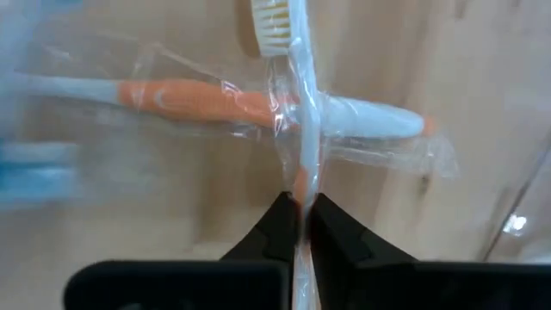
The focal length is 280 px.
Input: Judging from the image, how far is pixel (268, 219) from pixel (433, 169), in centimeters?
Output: That's roughly 9.0 centimeters.
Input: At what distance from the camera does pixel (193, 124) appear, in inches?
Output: 3.8 inches or so.
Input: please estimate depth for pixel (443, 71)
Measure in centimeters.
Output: 11.5 centimeters, roughly.
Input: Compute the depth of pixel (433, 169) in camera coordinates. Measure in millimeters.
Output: I'd estimate 129 millimeters.
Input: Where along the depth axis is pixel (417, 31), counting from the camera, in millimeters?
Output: The depth is 107 millimeters.
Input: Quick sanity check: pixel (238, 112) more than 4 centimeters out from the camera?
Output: yes
